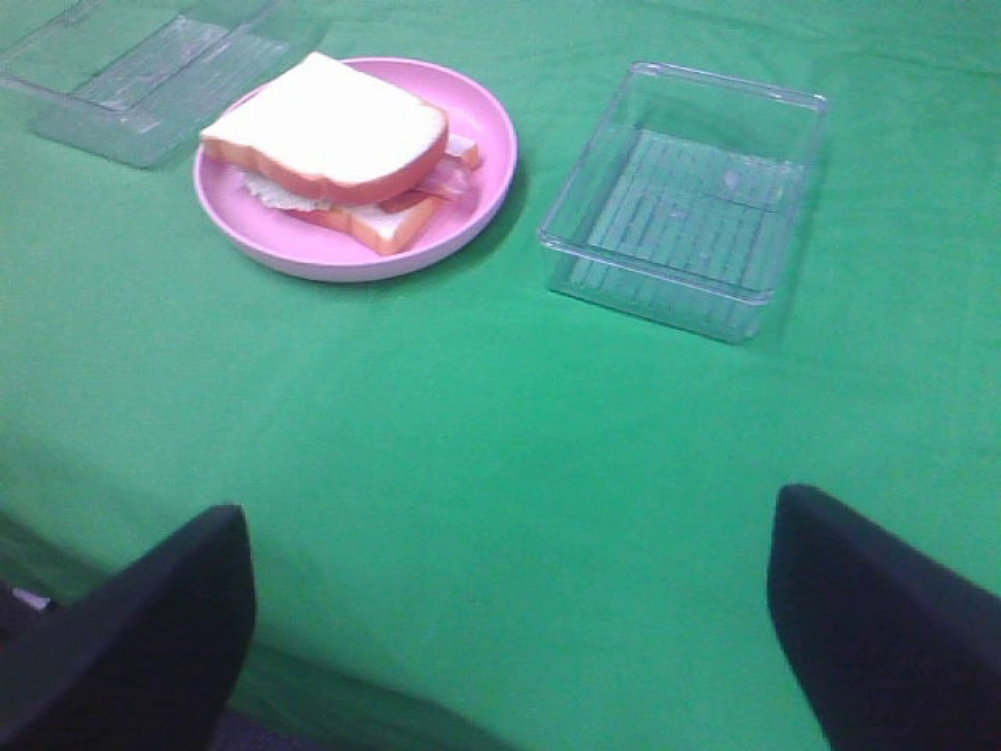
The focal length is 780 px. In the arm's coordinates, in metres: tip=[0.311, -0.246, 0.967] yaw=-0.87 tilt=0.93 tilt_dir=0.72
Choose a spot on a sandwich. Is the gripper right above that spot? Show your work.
Sandwich: pixel (337, 136)
Going straight down, the gripper lands at: (500, 742)
Gap right in the picture ≈ -0.098 m
Gap up in the picture ≈ 0.329 m
Picture right, in the arm's axes = (cos(yaw), sin(yaw)) = (cos(-0.87), sin(-0.87)) = (0.645, -0.764)
Picture up, in the arm's axes = (-sin(yaw), cos(yaw)) = (0.764, 0.645)
Move = gap right × picture right + gap up × picture up = -0.098 × (0.645, -0.764) + 0.329 × (0.764, 0.645) = (0.188, 0.287) m
Goal = tip + move = (0.311, -0.246) + (0.188, 0.287) = (0.499, 0.041) m
Distance to move = √(0.188² + 0.287²) = 0.343 m
Lined up (within 0.02 m)? 0.343 ≥ 0.02, so no
